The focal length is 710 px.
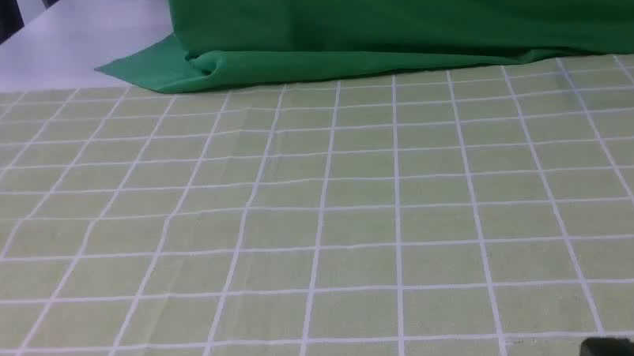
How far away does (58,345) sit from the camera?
1.238 feet

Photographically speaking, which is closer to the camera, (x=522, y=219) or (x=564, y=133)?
(x=522, y=219)

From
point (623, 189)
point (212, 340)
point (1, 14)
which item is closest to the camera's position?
point (212, 340)

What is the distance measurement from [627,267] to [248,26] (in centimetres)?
41.9

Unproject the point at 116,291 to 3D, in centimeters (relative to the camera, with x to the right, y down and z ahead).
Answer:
(-11.3, 6.5, 41.1)

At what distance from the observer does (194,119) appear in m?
0.61

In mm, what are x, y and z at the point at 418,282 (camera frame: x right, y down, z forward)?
(55, 57, 381)

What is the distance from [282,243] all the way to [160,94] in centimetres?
28.5

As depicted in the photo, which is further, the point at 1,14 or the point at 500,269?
the point at 1,14

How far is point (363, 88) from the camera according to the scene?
62.3 cm

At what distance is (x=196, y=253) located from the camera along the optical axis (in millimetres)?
434

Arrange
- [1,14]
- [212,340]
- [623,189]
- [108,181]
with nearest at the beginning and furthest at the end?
[212,340]
[623,189]
[108,181]
[1,14]

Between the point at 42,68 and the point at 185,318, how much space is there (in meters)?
0.48

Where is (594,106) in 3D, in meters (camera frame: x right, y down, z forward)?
(0.212, -0.055, 0.536)

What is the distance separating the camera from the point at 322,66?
0.65m

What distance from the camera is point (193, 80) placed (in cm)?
65.8

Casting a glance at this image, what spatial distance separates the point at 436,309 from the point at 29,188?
326 millimetres

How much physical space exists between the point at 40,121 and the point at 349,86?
26.8cm

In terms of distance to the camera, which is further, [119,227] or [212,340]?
[119,227]

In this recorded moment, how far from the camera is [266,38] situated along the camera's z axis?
668mm

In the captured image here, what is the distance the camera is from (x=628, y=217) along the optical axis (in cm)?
40.5

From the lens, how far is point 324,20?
65.4 cm

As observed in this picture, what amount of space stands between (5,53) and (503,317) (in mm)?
679
